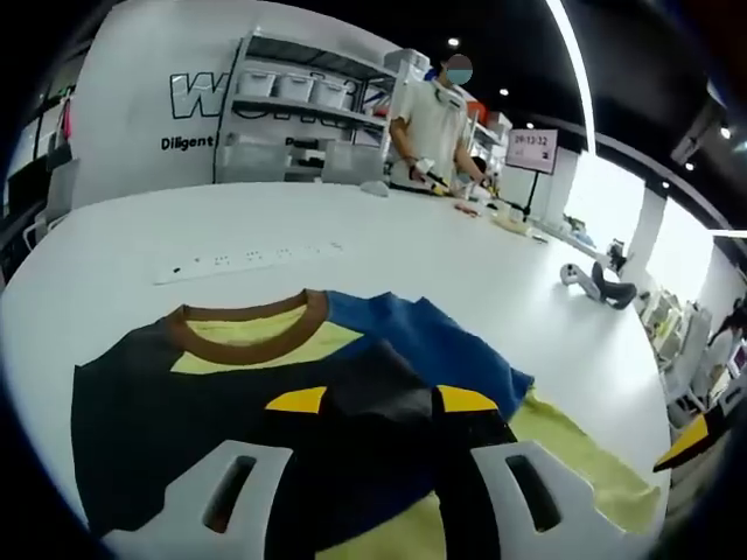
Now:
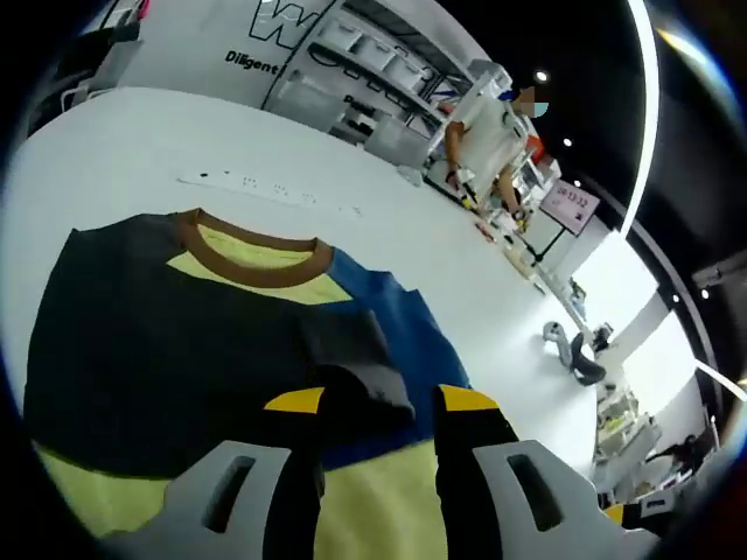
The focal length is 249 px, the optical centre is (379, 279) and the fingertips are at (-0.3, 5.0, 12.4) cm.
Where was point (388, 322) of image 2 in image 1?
[405, 342]
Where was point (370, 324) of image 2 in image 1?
[386, 354]
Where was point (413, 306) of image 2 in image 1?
[425, 314]
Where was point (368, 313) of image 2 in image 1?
[381, 343]
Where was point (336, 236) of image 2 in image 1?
[324, 279]
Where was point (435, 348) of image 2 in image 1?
[462, 346]
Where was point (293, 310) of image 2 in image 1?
[307, 371]
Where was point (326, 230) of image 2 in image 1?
[311, 277]
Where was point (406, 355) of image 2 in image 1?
[433, 366]
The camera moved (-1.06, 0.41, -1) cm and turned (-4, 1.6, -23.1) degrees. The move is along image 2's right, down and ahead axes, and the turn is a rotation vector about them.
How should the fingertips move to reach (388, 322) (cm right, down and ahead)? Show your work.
Same point in image 1: (405, 342)
Lens distortion: small
Corrected for the turn = (405, 342) rotated by (4, -1.6, 23.1) degrees = (375, 328)
Parallax in x = 375 - 388 = -13 px
Pixels from centre = 375 - 379 = -4 px
Depth = (focal length * move right - pixels from centre * move ahead) / parallax = (249 * (-1.06) - (-4) * (-1)) / (-13) = (-263.94 - 4) / (-13) = -267.94 / (-13) = 20.6 cm
Right of the camera = (x - centre x) * depth / focal length = (388 - 379) * 20.6 / 249 = 0.7 cm
Down from the camera = (y - centre y) * depth / focal length = (322 - 279) * 20.6 / 249 = 3.6 cm
From the fingertips = (right, down, depth) - fingertips = (0.7, 3.6, 20.6) - (-0.3, 5.0, 12.4) = (1.0, -1.4, 8.2) cm
Between the fingers? no
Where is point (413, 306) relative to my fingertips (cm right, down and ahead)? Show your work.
Same point in image 1: (425, 314)
Lens distortion: small
Corrected for the turn = (425, 314) rotated by (4, -1.6, 23.1) degrees = (404, 310)
Parallax in x = 404 - 413 = -9 px, too small to triangulate
Depth ≈ 24.5 cm
Right of the camera = (x - centre x) * depth / focal length = (413 - 379) * 24.5 / 249 = 3.3 cm
Down from the camera = (y - centre y) * depth / focal length = (306 - 279) * 24.5 / 249 = 2.7 cm
From the fingertips = (right, down, depth) - fingertips = (3.3, 2.7, 24.5) - (-0.3, 5.0, 12.4) = (3.6, -2.3, 12.1) cm
Between the fingers? no
